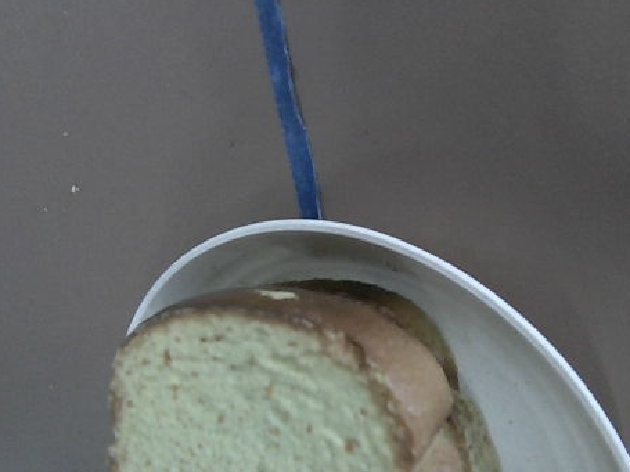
### From this vantage point, how far off is pixel (583, 69)? A rough figure will do.
about 17 centimetres

### Tell me the distance between the camera and pixel (135, 64). A rough figure will do.
about 26 centimetres

### In this photo, does pixel (504, 110) lie less than 30 centimetres from the point the shot was taken from?
yes

